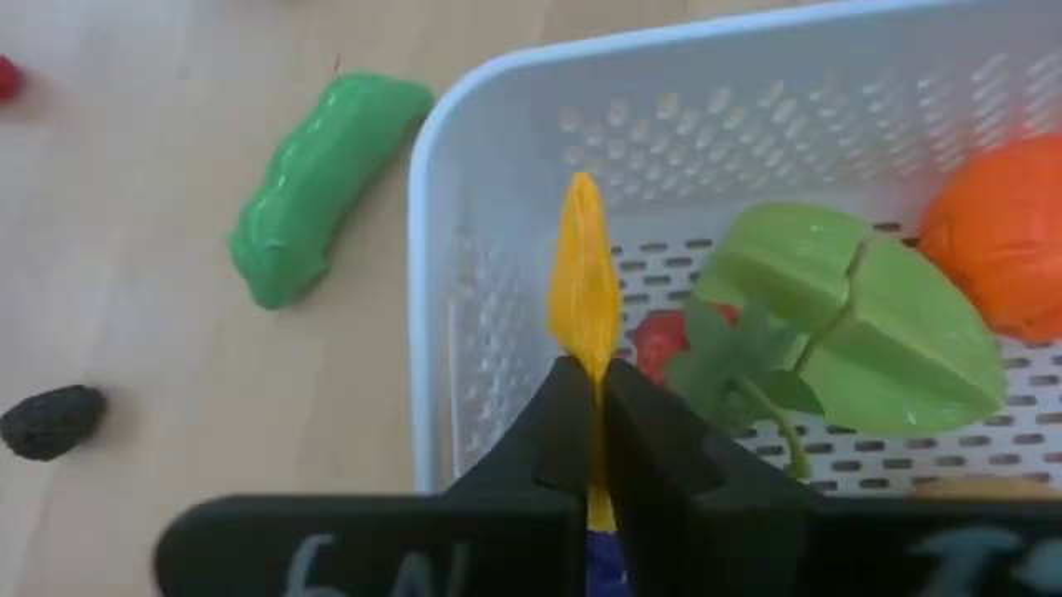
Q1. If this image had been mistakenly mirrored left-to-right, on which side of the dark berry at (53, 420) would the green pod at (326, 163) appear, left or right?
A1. left

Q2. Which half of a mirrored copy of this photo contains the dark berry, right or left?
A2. right

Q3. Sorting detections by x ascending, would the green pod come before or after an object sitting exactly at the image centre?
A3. before

